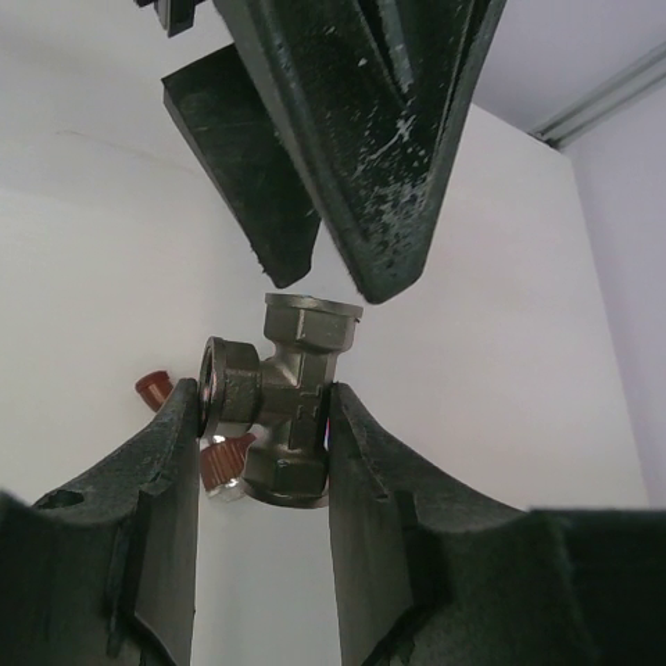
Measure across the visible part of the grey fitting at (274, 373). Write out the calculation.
True size: about 5.3 cm
Opposite edges: (250, 494), (290, 296)
Size in pixels = sqrt((290 - 250)^2 + (494 - 296)^2) = 202 px
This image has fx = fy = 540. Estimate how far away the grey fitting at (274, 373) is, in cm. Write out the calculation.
Distance = focal length * true size / size in pixels = 540 * 5.3 / 202 = 14.2 cm
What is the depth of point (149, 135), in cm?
37.2
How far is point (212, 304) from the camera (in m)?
0.36
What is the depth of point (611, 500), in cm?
52.4
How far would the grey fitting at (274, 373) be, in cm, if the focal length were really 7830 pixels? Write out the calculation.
Distance = focal length * true size / size in pixels = 7830 * 5.3 / 202 = 205.4 cm
